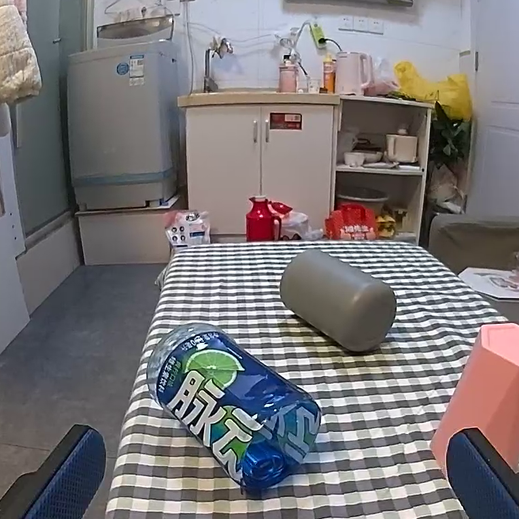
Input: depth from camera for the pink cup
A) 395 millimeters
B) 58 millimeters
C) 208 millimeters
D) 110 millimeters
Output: C)
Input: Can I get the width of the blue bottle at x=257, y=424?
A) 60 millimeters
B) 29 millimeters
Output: A)
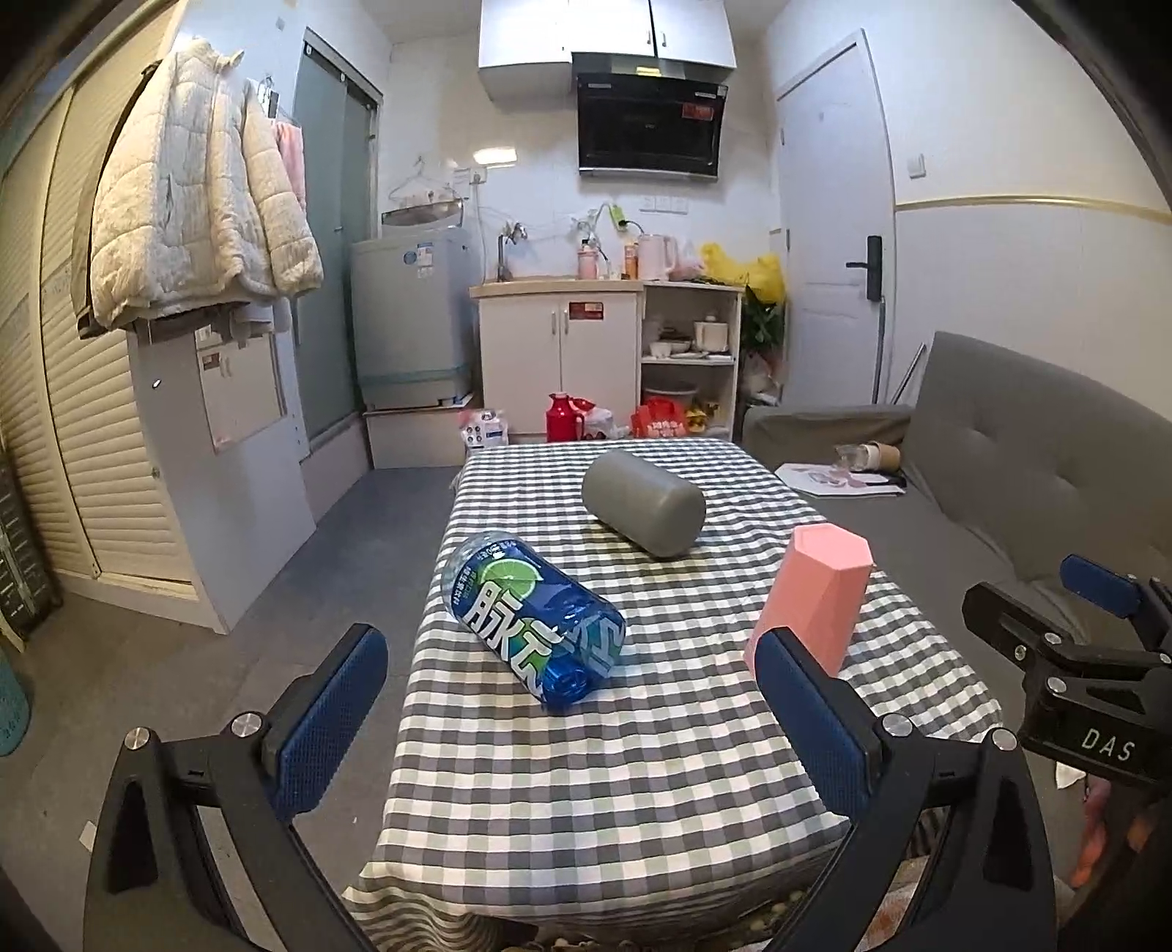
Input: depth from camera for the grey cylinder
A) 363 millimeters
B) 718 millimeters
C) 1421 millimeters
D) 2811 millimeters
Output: A)
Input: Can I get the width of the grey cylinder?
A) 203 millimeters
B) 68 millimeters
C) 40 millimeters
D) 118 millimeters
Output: B)
